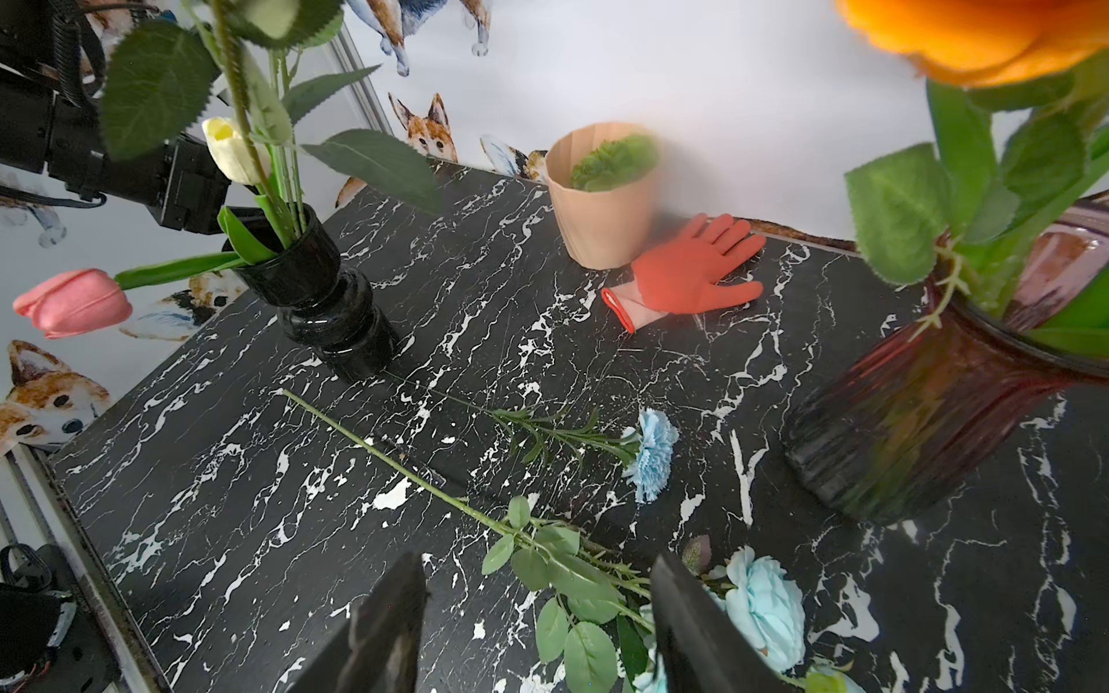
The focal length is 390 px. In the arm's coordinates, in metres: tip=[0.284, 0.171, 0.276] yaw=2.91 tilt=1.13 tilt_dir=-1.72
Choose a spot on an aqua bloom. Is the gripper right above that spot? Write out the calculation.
Aqua bloom: pixel (764, 602)
Where the gripper would land: (598, 638)
Offset right in the image ≈ 0.109 m
Offset up in the image ≈ 0.016 m
Image right, in the arm's axes = (cos(yaw), sin(yaw)) = (cos(2.91), sin(2.91)) = (-0.973, 0.230)
Image up, in the arm's axes = (-sin(yaw), cos(yaw)) = (-0.230, -0.973)
Move = offset right · image right + offset up · image up = 0.109 · (-0.973, 0.230) + 0.016 · (-0.230, -0.973) = (-0.110, 0.010) m
Target = tip + move = (0.284, 0.171) + (-0.110, 0.010) = (0.174, 0.181) m
Distance to move = √((-0.110)² + 0.010²) = 0.110 m
Lined up (within 0.02 m)? 0.110 ≥ 0.02, so no
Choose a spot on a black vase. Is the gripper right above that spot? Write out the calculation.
Black vase: pixel (321, 294)
Where the gripper would land: (598, 638)
Offset right in the image ≈ -0.251 m
Offset up in the image ≈ 0.264 m
Image right, in the arm's axes = (cos(yaw), sin(yaw)) = (cos(2.91), sin(2.91)) = (-0.973, 0.230)
Image up, in the arm's axes = (-sin(yaw), cos(yaw)) = (-0.230, -0.973)
Move = offset right · image right + offset up · image up = -0.251 · (-0.973, 0.230) + 0.264 · (-0.230, -0.973) = (0.184, -0.315) m
Target = tip + move = (0.284, 0.171) + (0.184, -0.315) = (0.468, -0.144) m
Distance to move = √(0.184² + (-0.315)²) = 0.365 m
Lined up (within 0.02 m)? 0.365 ≥ 0.02, so no
